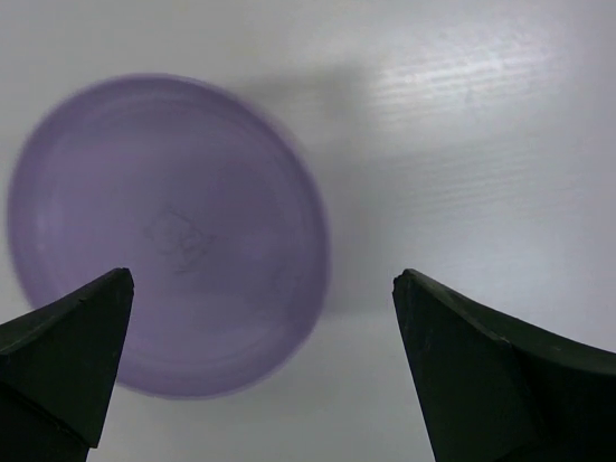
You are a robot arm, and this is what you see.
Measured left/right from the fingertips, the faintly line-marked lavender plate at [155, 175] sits 2.5 inches left.
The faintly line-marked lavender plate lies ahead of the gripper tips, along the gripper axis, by 4.4 inches.
